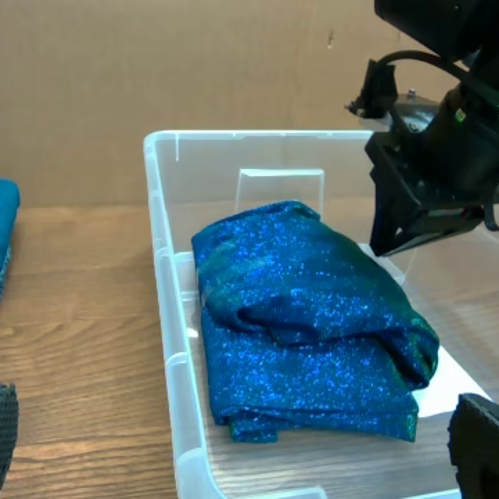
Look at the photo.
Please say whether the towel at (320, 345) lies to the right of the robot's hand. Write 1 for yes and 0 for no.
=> 1
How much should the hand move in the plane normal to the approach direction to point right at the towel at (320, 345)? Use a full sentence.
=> The alignment correction needed for the towel at (320, 345) in the tool frame is 58 millimetres to the right and 112 millimetres down.
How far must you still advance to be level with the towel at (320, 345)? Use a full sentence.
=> Moving straight along its axis, the tool tip reaches the level of the towel at (320, 345) after 165 millimetres.
